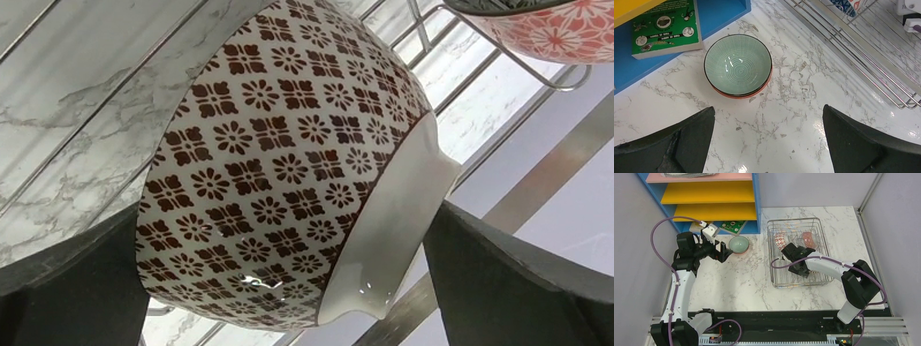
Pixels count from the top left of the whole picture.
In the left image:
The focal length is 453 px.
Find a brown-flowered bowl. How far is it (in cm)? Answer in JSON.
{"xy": [264, 164], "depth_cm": 9.6}
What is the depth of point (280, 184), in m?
0.097
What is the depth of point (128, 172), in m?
0.193
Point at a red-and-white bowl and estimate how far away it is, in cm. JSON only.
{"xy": [576, 6], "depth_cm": 11.3}
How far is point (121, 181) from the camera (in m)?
0.194
